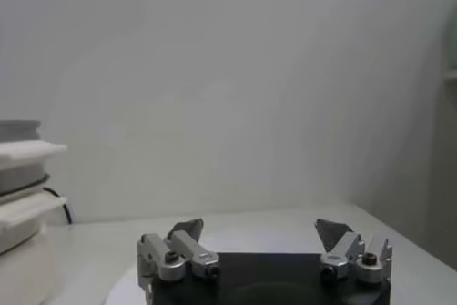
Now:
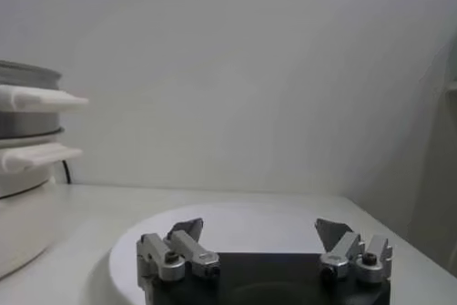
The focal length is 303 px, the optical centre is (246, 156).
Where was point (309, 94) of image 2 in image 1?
[301, 103]
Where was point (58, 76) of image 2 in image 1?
[36, 124]
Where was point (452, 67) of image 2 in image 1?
[447, 56]
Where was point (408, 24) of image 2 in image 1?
[394, 18]
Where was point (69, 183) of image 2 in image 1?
[70, 223]
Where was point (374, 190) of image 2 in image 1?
[382, 192]
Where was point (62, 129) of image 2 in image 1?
[47, 176]
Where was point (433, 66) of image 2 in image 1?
[427, 58]
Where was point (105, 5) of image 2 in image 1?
[85, 41]
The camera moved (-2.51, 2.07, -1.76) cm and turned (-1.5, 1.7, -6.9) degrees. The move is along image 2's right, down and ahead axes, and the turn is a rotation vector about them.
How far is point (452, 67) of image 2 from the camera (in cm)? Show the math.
Match in image 1: (447, 56)
Lens distortion: small
Without the rotation = (447, 56) rotated by (1.5, -1.7, 6.9) degrees = (447, 73)
Shift in y = 73 - 67 = 6 px, too small to triangulate
Estimated depth ≈ 70.1 cm
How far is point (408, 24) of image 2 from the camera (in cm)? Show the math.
Match in image 1: (394, 18)
Lens distortion: small
Without the rotation = (394, 18) rotated by (1.5, -1.7, 6.9) degrees = (400, 29)
Shift in x = 400 - 408 = -8 px, too small to triangulate
Estimated depth ≈ 67.4 cm
